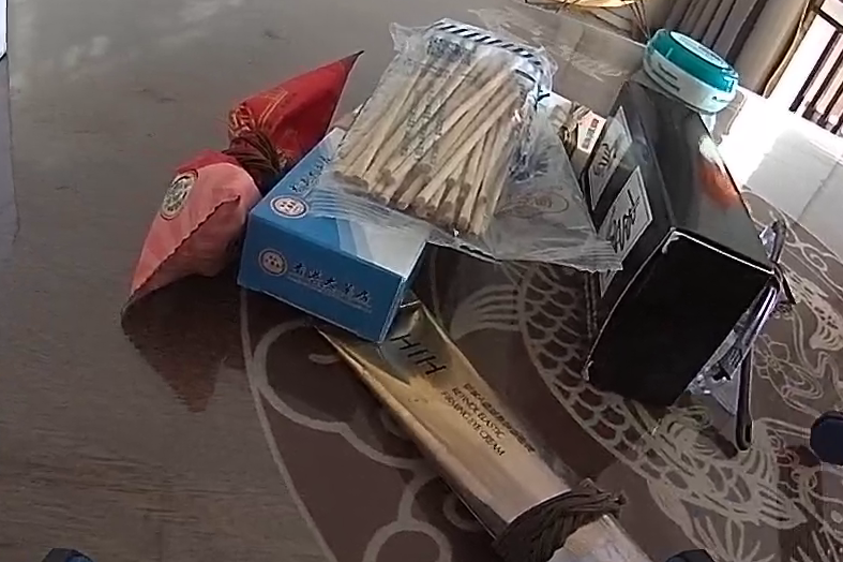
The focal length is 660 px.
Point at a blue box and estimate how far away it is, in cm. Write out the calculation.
Pixel: (328, 255)
Endpoints: (264, 197), (419, 263)
Size in pixels = √((419 − 264)² + (263 − 197)²) = 168 px
Physical size ≈ 4.1 cm
Depth = focal length × physical size ÷ size in pixels = 660 × 4.1 ÷ 168 = 16.1 cm
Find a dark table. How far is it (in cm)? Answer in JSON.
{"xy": [178, 534], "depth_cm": 12.6}
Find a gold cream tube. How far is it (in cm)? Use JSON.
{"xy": [478, 448], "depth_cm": 14.2}
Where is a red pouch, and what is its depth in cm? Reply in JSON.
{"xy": [221, 191], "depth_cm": 14.7}
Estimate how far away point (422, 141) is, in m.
0.170
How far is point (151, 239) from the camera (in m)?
0.159
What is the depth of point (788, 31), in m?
1.905
